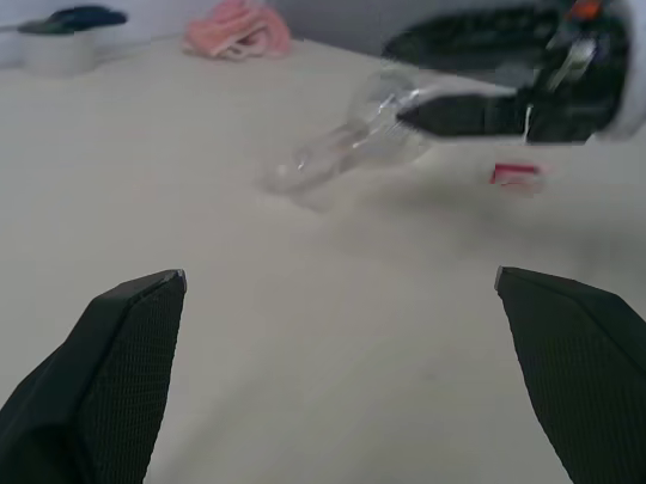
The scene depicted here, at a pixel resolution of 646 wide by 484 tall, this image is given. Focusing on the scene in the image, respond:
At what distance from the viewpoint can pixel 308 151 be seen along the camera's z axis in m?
0.324

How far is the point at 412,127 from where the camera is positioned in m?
0.280

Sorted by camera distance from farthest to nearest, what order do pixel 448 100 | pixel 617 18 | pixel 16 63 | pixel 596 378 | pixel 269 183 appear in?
1. pixel 16 63
2. pixel 269 183
3. pixel 448 100
4. pixel 617 18
5. pixel 596 378

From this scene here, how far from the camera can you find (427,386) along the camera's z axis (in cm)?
21.0

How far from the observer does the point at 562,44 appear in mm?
219

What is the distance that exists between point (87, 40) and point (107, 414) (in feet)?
1.957

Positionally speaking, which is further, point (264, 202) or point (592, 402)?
point (264, 202)

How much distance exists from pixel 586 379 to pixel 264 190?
284 mm

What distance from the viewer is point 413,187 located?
1.198ft

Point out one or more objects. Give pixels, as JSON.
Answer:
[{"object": "wine glass", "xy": [340, 153]}]

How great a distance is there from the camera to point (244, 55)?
0.632m

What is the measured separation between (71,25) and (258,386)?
530 mm

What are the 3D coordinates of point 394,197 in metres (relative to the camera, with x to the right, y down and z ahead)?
(0.052, -0.032, 0.349)

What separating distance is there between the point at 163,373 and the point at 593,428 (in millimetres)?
72

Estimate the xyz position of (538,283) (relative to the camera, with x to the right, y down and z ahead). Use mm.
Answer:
(40, 8, 90)

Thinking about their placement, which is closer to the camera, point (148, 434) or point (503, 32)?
point (148, 434)

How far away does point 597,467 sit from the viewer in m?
0.071

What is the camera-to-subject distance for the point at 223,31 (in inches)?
24.59
